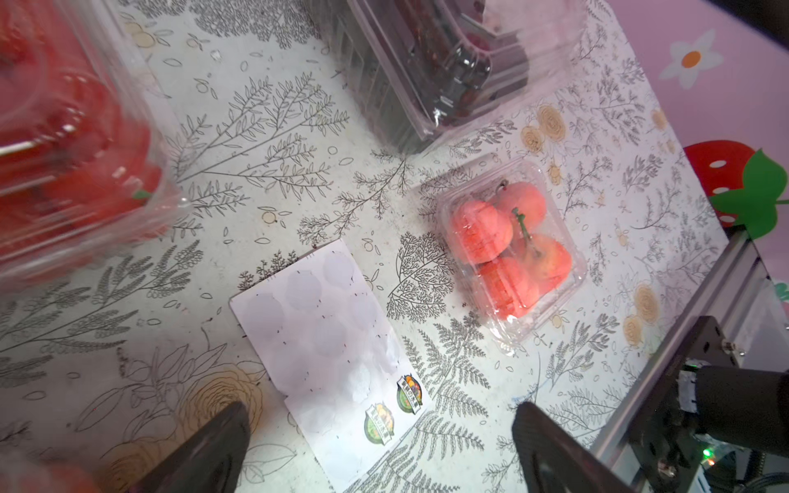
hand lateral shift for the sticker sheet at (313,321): 4 cm left
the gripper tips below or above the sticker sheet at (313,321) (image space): below
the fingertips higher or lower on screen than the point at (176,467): higher
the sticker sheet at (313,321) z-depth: 16 cm
